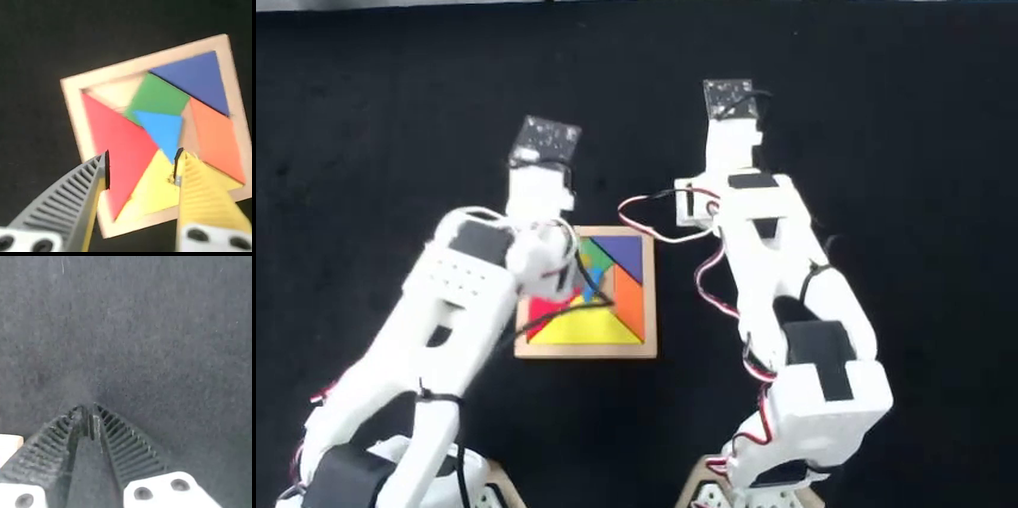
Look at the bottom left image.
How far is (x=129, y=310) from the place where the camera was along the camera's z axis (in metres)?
0.136

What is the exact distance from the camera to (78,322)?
0.442ft

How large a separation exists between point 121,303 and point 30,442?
0.288 ft

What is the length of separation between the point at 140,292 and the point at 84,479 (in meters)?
0.113

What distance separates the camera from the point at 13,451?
13.3 cm

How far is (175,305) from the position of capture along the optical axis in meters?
0.137

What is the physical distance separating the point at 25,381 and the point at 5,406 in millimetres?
19

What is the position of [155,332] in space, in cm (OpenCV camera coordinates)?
(1.7, -2.8, 13.7)

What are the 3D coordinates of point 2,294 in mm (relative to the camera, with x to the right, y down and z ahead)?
(-71, -50, 132)

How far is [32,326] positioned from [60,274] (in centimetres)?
3.3

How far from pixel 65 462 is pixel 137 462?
27 mm

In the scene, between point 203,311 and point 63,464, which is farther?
point 203,311

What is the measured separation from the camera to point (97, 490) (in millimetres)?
141

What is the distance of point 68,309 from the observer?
13.4cm

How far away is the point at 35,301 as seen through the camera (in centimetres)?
13.3

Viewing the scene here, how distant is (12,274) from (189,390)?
0.121 meters

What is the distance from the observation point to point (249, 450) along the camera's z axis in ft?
0.468

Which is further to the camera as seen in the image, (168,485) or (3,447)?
(3,447)

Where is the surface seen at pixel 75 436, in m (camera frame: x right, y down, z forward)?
(-0.023, 0.025, 0.109)

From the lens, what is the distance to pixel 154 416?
0.140 metres

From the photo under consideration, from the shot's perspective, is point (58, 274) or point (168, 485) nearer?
point (168, 485)
